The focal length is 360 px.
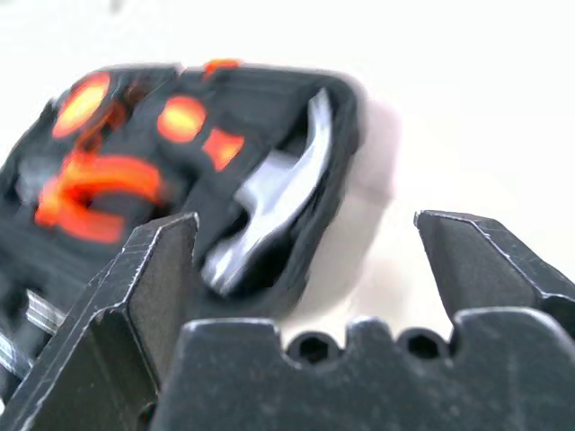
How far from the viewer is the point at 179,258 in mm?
88

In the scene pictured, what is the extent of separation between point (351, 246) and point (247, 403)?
0.420 feet

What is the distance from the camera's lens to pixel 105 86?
0.847ft

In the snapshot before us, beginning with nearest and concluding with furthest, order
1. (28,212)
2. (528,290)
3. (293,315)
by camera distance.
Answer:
(528,290) → (293,315) → (28,212)

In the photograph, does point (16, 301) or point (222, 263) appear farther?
point (16, 301)

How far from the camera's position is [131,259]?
68 millimetres

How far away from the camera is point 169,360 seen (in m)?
0.070

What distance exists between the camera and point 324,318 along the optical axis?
0.491 feet

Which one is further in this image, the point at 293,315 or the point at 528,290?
the point at 293,315

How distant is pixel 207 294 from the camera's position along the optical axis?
158mm

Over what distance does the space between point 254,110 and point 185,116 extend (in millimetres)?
45

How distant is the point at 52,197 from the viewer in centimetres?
21.8

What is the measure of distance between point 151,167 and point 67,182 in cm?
5.7

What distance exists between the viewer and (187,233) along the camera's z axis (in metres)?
0.100

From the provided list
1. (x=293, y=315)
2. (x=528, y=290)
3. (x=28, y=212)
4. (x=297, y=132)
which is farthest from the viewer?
(x=28, y=212)

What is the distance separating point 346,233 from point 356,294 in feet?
0.101

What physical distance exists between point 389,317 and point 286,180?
3.03 inches

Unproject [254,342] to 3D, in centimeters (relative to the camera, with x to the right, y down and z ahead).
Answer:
(-0.4, 1.8, 4.8)

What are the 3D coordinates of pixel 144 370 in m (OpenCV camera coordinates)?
(-0.025, 0.028, 0.063)

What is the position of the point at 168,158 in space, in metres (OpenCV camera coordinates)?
(-0.067, -0.031, 0.203)

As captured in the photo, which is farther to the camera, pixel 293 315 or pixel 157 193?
pixel 157 193

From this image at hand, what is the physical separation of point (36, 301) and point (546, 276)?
22.5cm

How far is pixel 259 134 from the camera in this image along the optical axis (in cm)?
19.2
